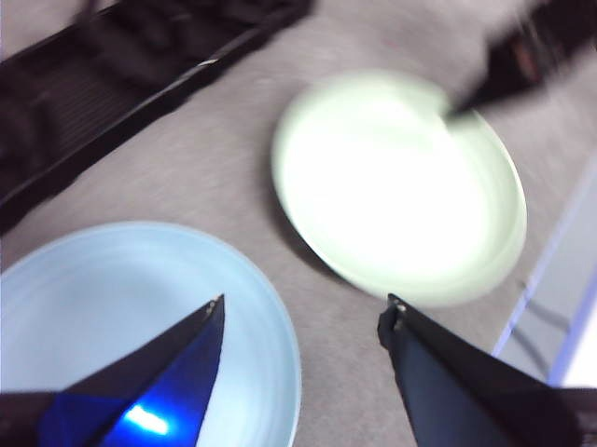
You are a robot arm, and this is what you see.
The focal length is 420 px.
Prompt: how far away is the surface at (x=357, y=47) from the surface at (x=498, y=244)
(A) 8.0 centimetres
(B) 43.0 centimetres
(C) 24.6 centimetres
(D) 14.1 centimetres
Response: C

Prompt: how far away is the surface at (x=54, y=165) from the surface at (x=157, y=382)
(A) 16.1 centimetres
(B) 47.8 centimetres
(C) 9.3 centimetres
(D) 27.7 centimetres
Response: D

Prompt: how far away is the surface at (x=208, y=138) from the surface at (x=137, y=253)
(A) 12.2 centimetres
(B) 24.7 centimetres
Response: A

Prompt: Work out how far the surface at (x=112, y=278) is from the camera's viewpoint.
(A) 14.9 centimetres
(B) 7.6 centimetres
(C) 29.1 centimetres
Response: C

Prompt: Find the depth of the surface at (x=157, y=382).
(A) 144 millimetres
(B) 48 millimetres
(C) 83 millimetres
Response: C

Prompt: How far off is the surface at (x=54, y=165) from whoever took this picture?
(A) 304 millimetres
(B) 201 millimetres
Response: A

